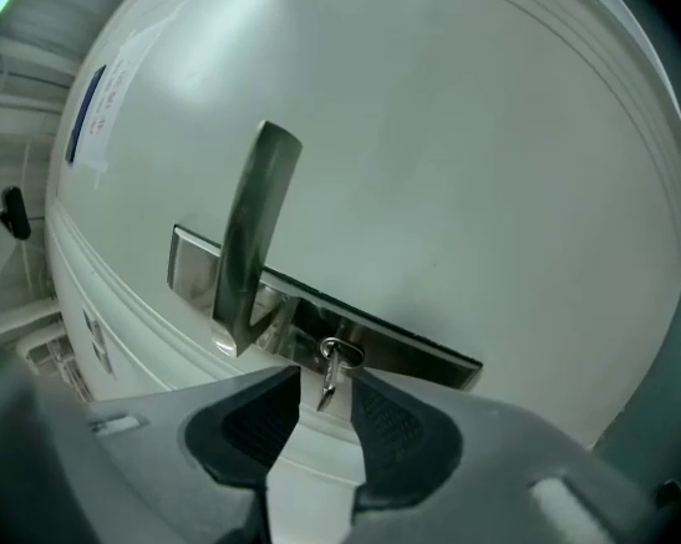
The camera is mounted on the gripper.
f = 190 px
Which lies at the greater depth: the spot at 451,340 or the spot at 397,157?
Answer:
It would be the spot at 451,340.
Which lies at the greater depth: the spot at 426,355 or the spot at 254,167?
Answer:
It would be the spot at 426,355.
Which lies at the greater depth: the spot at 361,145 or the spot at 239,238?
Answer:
It would be the spot at 361,145.
